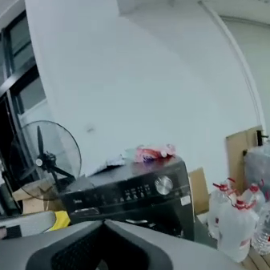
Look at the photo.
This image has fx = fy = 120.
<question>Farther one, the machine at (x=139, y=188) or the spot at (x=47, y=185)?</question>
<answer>spot at (x=47, y=185)</answer>
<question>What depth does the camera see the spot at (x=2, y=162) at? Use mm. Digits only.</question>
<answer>1378</answer>
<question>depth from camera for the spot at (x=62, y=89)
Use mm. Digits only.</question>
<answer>1177</answer>
